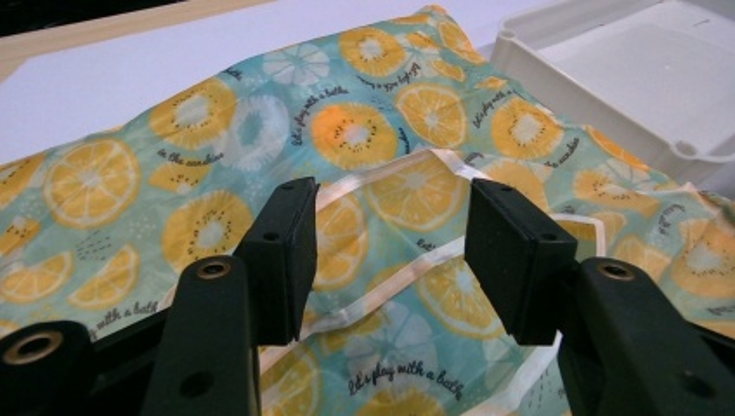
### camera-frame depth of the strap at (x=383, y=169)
approx. 0.178 meters

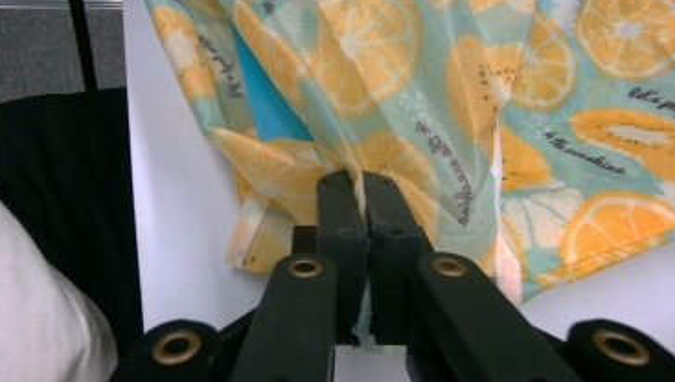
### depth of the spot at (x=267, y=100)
approx. 0.140 meters

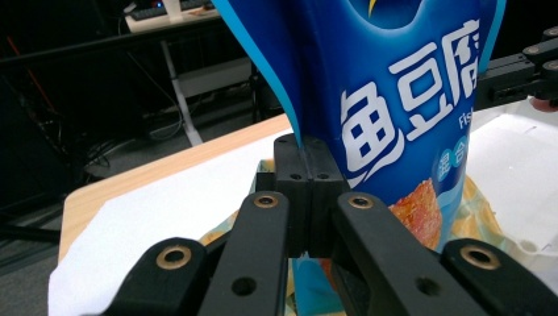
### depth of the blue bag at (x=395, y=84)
approx. 0.118 meters

